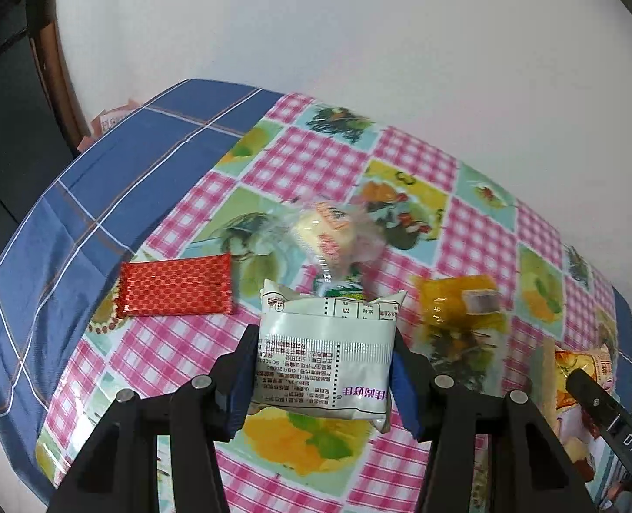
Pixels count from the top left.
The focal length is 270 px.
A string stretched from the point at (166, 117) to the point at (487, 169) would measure 54.1 cm.
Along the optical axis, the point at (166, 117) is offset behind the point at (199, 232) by 10.6 cm.
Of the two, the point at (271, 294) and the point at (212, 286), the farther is the point at (212, 286).
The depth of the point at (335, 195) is 30.0 cm.
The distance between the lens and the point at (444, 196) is 31.9 cm.
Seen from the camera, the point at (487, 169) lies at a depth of 34.3 cm.
